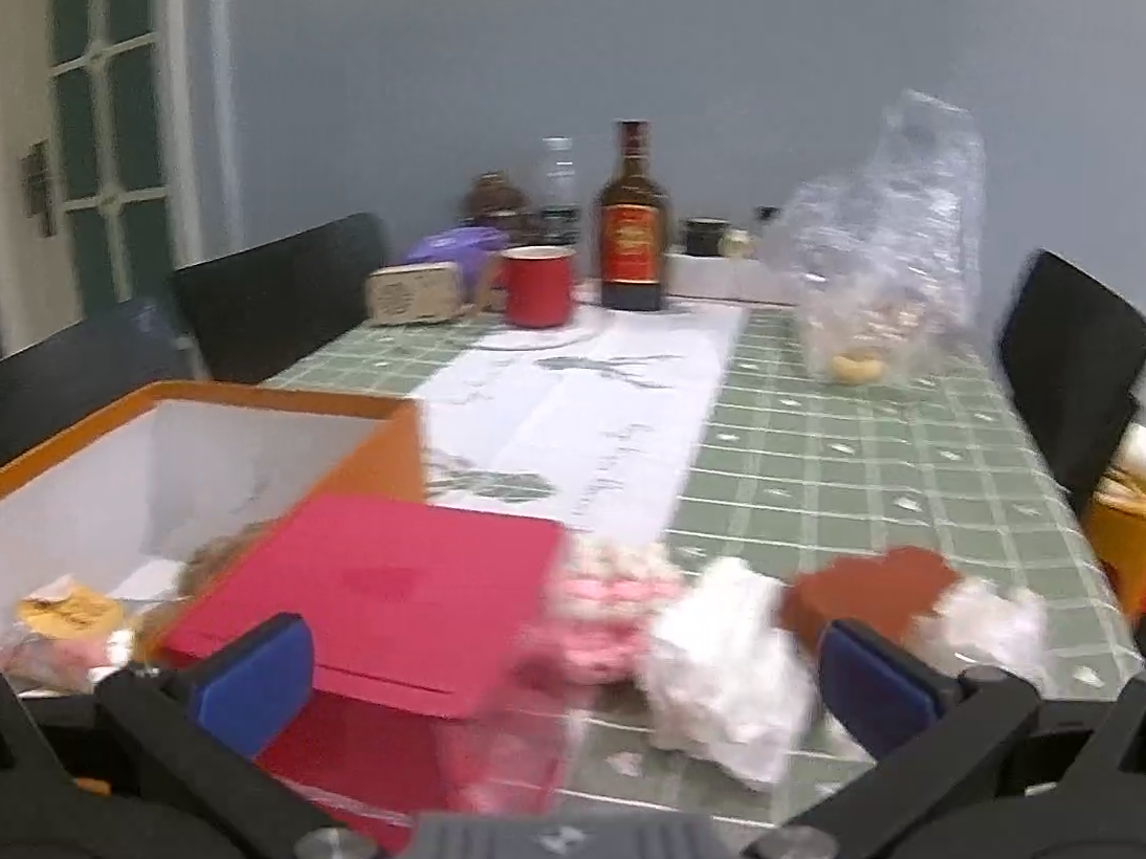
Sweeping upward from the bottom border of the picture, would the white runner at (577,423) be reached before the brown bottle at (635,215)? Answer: yes
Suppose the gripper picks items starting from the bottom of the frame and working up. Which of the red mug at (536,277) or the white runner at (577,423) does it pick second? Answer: the red mug
